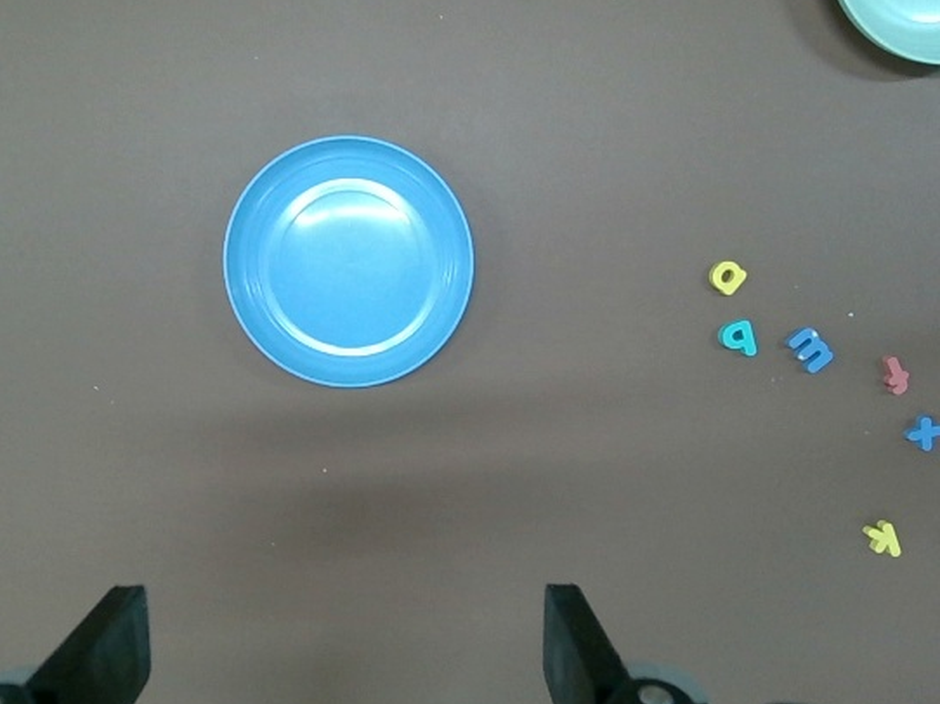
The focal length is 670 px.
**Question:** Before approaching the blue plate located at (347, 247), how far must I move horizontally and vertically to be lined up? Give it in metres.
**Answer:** 0.025 left, 0.108 up

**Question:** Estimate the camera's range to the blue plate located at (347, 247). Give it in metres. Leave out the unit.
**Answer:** 0.548

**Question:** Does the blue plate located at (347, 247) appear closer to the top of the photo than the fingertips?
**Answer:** yes

